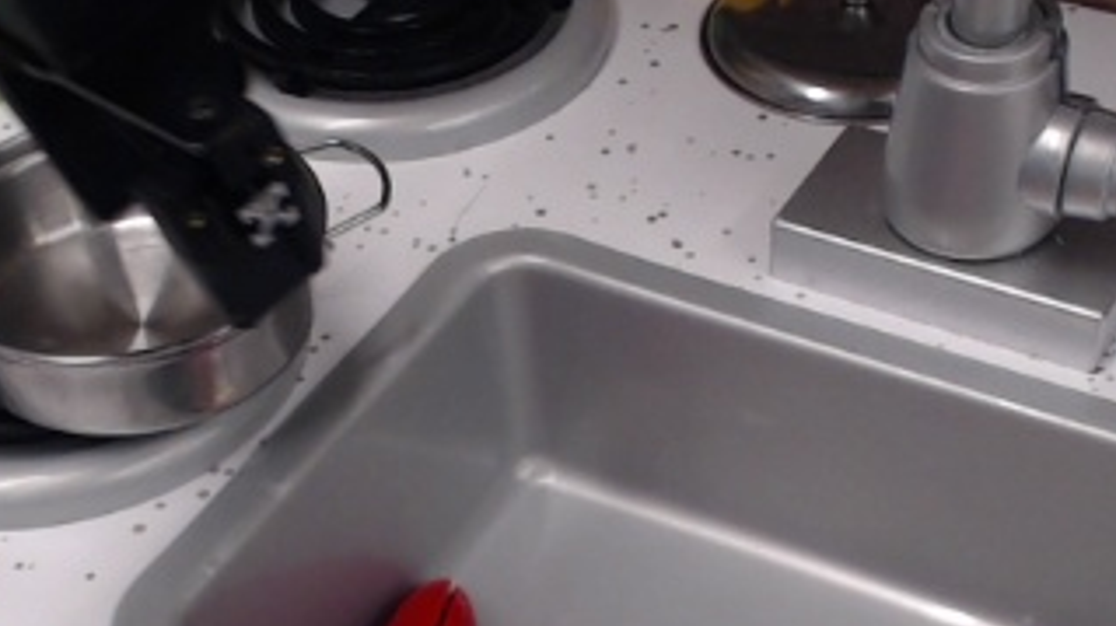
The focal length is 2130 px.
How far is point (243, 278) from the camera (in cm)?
43.0
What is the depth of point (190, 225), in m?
0.410
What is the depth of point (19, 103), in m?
0.452
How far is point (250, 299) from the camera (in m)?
0.436
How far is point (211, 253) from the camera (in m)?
0.417
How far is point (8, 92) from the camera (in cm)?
44.9
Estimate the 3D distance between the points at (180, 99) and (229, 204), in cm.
2.6
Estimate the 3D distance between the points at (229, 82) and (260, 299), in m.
0.063
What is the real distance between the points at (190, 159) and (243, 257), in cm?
3.5
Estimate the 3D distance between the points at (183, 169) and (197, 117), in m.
0.017
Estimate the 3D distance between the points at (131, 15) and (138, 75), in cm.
1.6
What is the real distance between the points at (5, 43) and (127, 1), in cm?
5.0
